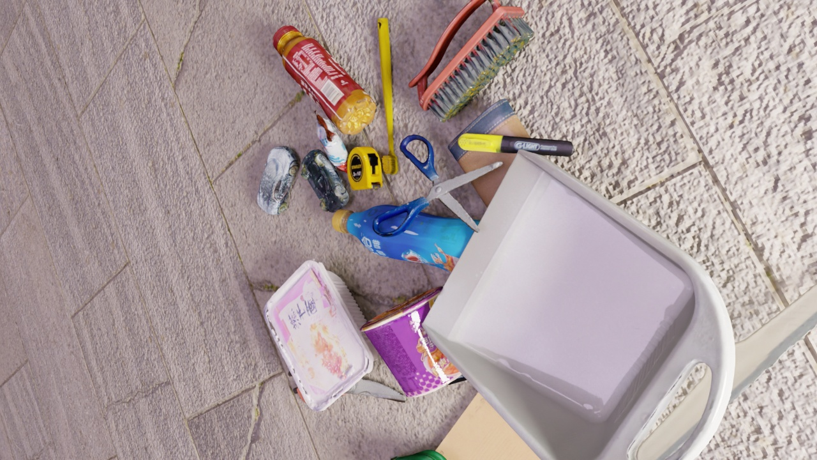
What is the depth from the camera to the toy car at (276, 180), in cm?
85.5
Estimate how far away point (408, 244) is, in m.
0.667
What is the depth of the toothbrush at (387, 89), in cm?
72.3
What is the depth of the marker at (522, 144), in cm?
59.3
